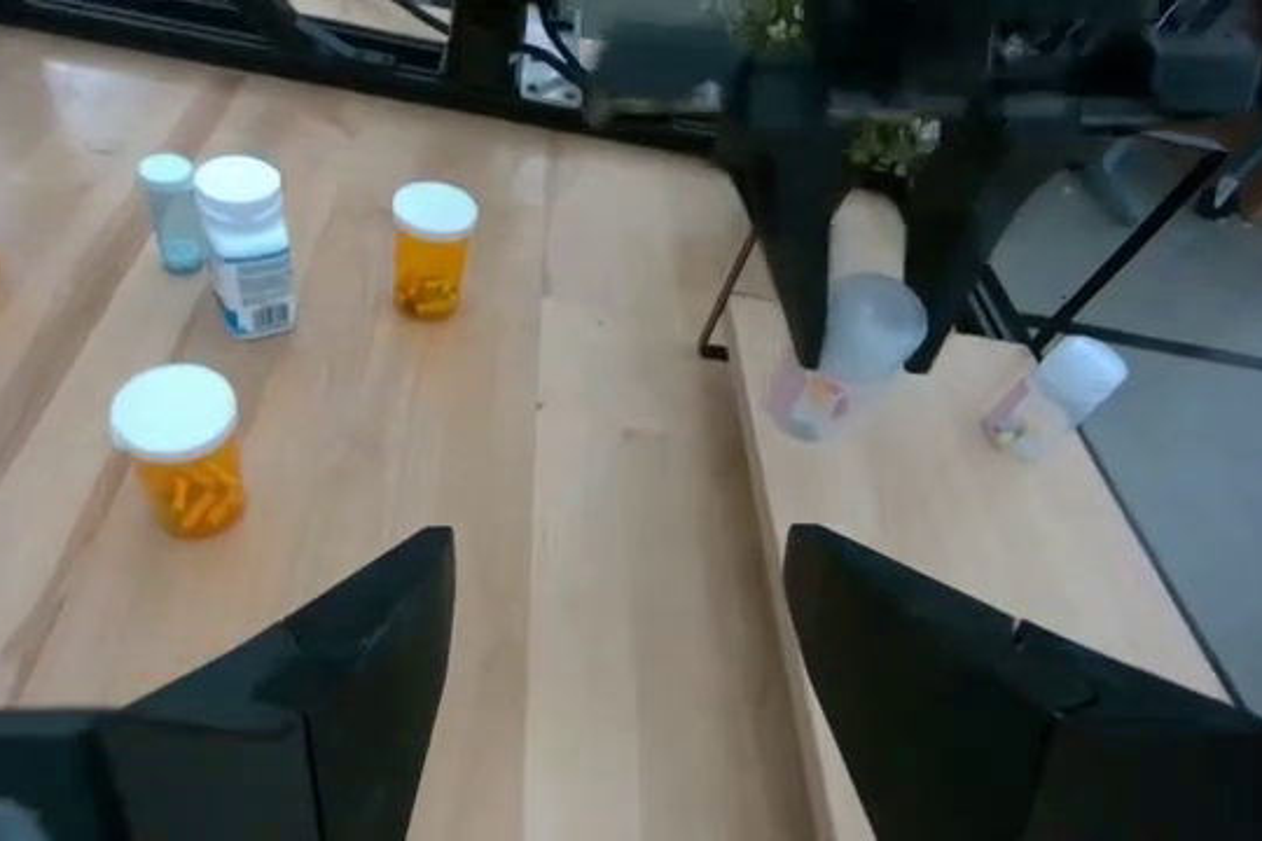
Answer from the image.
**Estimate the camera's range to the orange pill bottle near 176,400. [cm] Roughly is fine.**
29 centimetres

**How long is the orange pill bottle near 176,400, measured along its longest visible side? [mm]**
73 millimetres

